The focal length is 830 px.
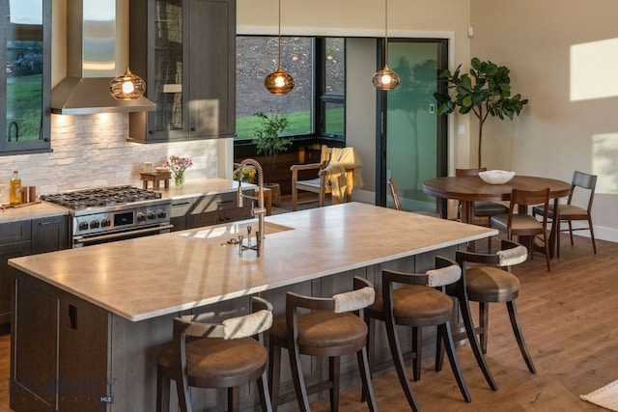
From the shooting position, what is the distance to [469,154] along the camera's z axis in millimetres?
10969

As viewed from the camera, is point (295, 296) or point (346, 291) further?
point (346, 291)

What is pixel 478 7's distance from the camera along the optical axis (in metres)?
10.7

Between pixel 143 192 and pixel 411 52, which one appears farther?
pixel 411 52

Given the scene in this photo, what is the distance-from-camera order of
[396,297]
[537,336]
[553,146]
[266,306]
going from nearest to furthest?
[266,306] → [396,297] → [537,336] → [553,146]

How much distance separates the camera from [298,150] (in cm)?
1273

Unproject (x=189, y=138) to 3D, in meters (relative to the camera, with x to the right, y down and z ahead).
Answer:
(-1.09, -0.62, 7.62)

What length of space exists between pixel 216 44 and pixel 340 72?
17.0ft

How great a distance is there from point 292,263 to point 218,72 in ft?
11.2

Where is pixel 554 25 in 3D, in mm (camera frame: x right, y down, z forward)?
(2930, -2153, 9906)

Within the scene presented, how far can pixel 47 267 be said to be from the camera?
455 centimetres

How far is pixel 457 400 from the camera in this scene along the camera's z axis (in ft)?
16.9

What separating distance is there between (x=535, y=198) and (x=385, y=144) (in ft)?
8.97

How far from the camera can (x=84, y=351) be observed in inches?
165

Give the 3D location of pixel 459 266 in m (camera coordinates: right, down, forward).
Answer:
(0.91, 0.37, 5.04)

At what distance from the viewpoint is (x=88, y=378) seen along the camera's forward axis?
4.18m

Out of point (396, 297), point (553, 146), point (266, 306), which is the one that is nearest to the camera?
point (266, 306)

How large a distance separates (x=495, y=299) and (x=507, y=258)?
28 centimetres

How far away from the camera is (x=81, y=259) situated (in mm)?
4766

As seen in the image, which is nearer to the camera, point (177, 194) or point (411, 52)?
point (177, 194)

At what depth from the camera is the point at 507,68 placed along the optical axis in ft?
33.7

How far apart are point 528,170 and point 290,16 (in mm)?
3613

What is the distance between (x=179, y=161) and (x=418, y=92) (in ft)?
13.2
